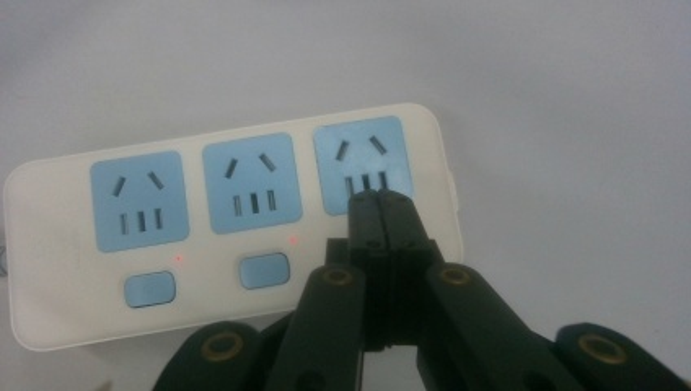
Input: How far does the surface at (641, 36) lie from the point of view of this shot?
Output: 17.5 cm
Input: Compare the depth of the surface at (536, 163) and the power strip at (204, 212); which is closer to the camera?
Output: The power strip at (204, 212)
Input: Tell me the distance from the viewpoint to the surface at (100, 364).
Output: 15.2 cm
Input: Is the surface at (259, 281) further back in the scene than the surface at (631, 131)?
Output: No
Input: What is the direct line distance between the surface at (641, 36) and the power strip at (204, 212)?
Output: 22.1 cm
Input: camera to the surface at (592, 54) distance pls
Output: 17.4 cm
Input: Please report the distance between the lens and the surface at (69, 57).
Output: 16.7 cm
